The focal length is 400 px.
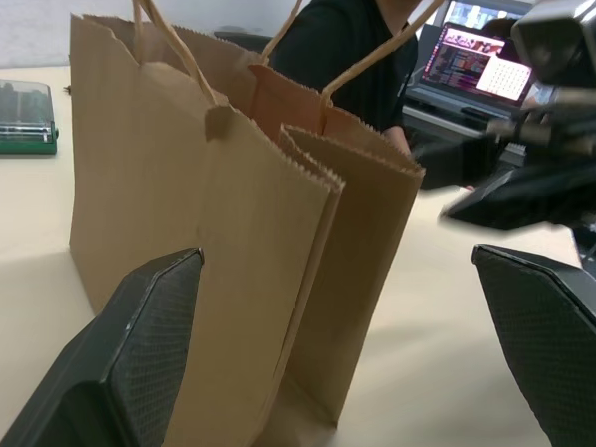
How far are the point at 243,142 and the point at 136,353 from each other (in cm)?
8.7

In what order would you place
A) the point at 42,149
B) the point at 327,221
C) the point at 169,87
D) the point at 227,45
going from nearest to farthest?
the point at 327,221, the point at 169,87, the point at 227,45, the point at 42,149

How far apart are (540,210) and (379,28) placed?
80.2 cm

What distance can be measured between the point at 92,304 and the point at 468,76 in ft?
3.749

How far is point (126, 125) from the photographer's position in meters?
0.195

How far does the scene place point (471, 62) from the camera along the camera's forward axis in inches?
43.20

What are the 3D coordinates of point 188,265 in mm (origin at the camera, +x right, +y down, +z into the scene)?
(-25, 10, 89)

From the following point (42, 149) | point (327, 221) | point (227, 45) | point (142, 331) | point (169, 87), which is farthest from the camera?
point (42, 149)

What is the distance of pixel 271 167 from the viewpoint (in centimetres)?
12.2

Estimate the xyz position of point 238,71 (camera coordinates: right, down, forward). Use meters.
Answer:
(-0.038, -0.096, 0.249)

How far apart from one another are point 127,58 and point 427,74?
1.112 meters

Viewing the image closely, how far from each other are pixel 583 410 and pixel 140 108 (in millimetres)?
192

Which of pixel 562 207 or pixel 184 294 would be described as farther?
pixel 562 207

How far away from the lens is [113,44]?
20.4 cm

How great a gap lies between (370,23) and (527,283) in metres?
0.894

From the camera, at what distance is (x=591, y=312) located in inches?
2.53

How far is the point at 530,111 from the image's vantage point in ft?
0.719

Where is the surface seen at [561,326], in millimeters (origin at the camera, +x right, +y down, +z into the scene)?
(46, 18, 69)

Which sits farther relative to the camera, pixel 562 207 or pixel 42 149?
pixel 42 149

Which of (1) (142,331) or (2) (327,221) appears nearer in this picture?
(1) (142,331)

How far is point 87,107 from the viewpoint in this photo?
228 mm

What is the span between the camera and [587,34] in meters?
0.185

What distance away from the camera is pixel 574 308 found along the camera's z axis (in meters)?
0.066
